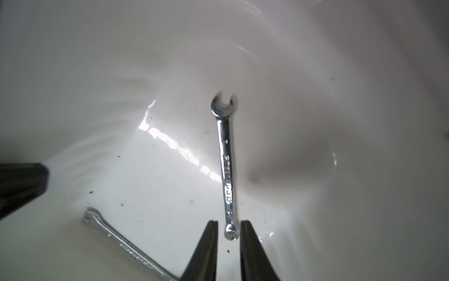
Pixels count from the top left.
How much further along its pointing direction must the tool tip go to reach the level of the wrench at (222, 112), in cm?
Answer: 3.7cm in the pointing direction.
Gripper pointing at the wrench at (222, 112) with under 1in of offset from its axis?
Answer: No
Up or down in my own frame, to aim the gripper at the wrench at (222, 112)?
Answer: The gripper should go up.
